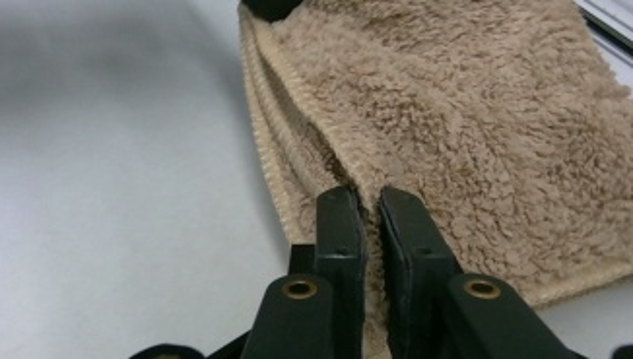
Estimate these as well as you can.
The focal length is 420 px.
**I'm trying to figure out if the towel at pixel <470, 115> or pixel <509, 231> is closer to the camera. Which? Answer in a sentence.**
Measured from the camera, the closer of the towel at pixel <470, 115> and pixel <509, 231> is pixel <509, 231>.

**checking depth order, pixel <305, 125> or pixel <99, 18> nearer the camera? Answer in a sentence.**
Comparing pixel <305, 125> with pixel <99, 18>, the nearer to the camera is pixel <305, 125>.

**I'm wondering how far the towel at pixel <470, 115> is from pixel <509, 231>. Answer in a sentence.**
Taking depth into account, pixel <509, 231> and the towel at pixel <470, 115> are 0.041 m apart.

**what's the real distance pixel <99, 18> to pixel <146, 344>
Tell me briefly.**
Going straight from pixel <99, 18> to pixel <146, 344> covers 0.169 m.

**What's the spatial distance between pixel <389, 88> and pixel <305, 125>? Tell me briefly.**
The distance of pixel <389, 88> from pixel <305, 125> is about 0.028 m.

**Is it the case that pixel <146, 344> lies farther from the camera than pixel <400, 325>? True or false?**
true

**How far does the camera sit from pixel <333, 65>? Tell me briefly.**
Pixel <333, 65> appears at a camera distance of 0.137 m.

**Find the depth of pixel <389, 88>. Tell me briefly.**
Pixel <389, 88> sits 0.129 m from the camera.

